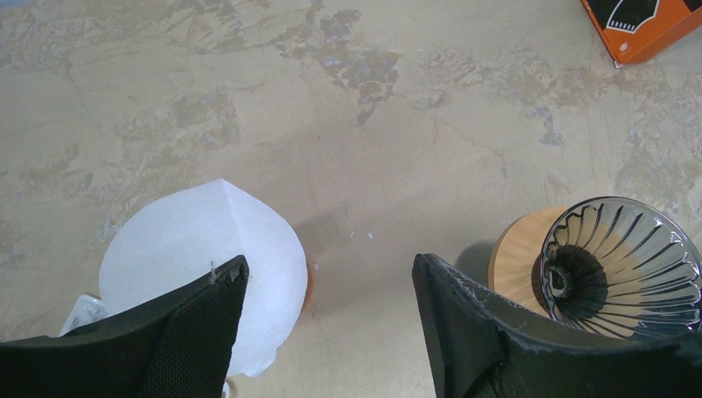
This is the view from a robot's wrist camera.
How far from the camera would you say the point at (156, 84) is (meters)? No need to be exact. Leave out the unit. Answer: 0.45
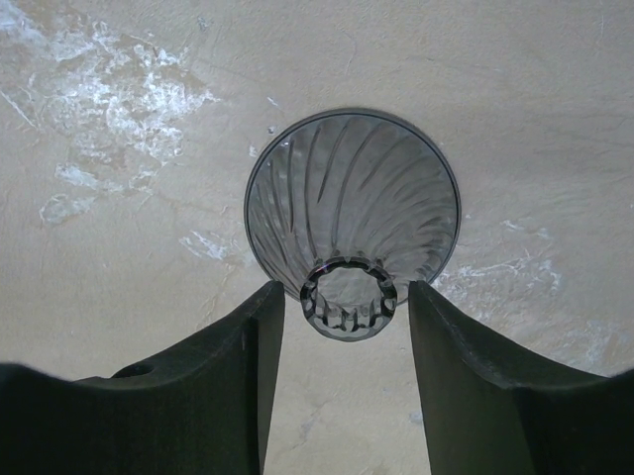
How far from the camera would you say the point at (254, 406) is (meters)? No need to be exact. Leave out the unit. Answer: 0.10
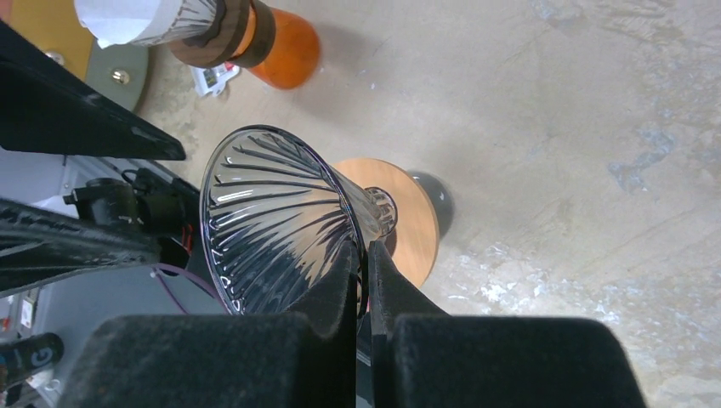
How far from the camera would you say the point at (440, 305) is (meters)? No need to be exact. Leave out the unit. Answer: 0.41
